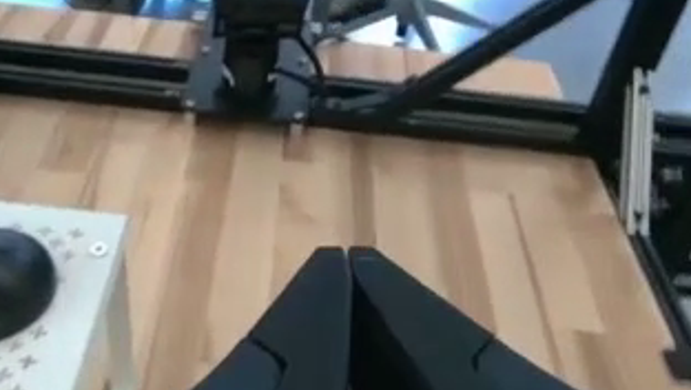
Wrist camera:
The spot at pixel <289, 204> is at a depth of 65.7 cm.
The image puts the spot at pixel <63, 3> at a depth of 256.5 cm.
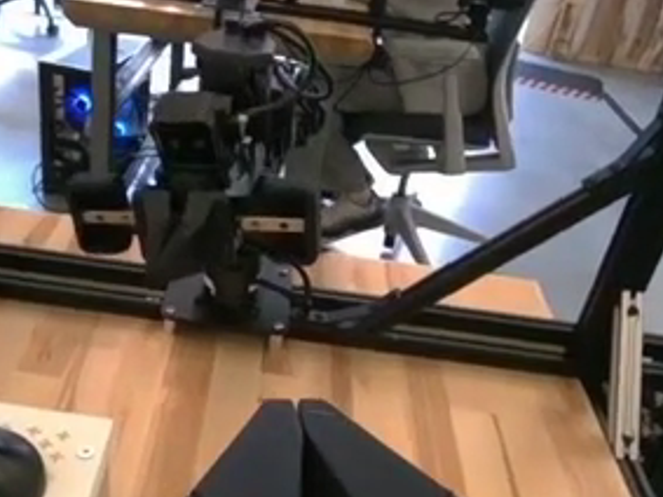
The spot at pixel <547, 186> is at a depth of 354.2 cm.
The image puts the spot at pixel <247, 465> at a depth of 8.0 cm.
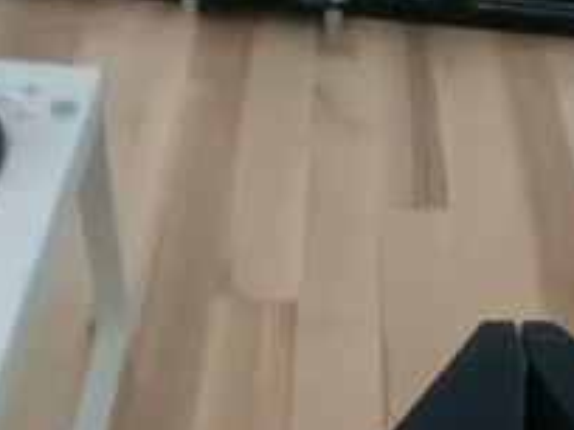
The spot at pixel <35, 37> is at a depth of 68.7 cm.
The image puts the spot at pixel <448, 215> at a depth of 56.4 cm.
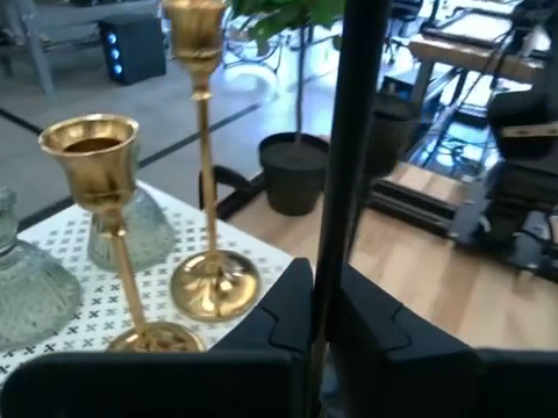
The spot at pixel <329, 340> is at a depth of 9.1 cm.
The image puts the spot at pixel <449, 93> at a depth of 283.1 cm.
